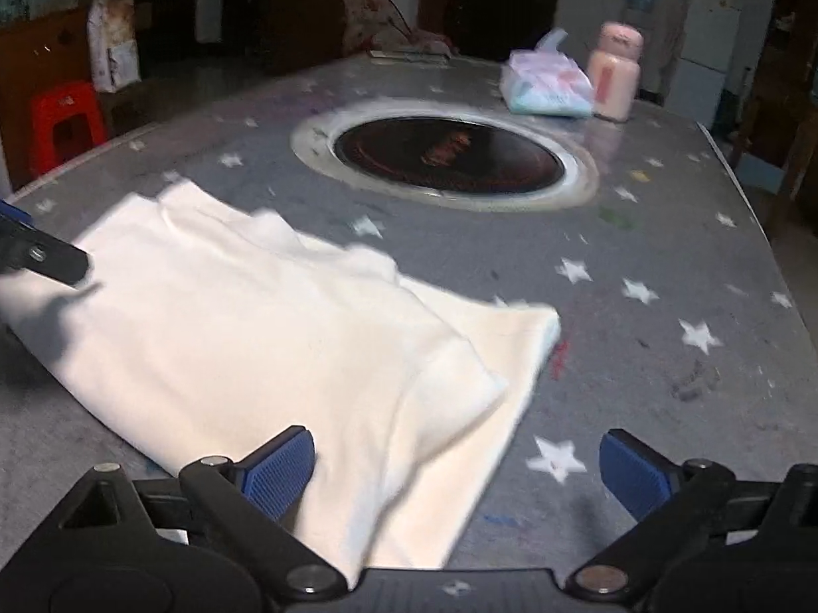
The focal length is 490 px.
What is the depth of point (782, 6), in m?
3.105
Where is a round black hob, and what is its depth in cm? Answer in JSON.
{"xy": [439, 154], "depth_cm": 47.5}
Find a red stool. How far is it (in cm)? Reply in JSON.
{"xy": [63, 103], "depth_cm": 130.6}
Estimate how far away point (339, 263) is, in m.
0.259
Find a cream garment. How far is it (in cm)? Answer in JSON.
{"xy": [214, 327], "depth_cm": 20.7}
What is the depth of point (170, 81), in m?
3.164
